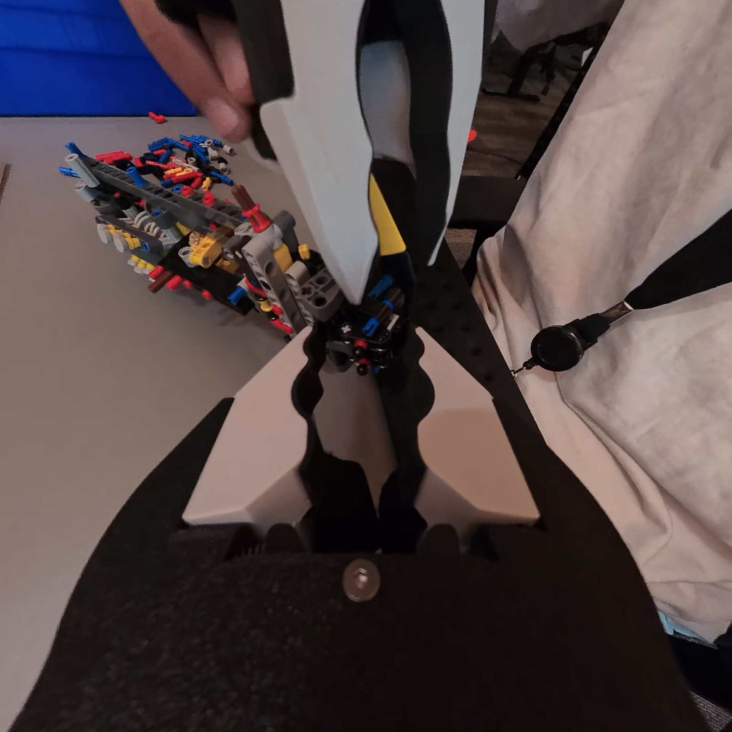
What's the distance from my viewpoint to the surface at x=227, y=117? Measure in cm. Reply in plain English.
I'd estimate 9.8 cm.

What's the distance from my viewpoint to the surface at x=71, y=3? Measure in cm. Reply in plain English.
I'd estimate 25.4 cm.

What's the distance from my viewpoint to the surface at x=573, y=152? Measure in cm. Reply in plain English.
I'd estimate 21.3 cm.

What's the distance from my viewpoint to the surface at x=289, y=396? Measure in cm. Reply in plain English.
I'd estimate 9.4 cm.

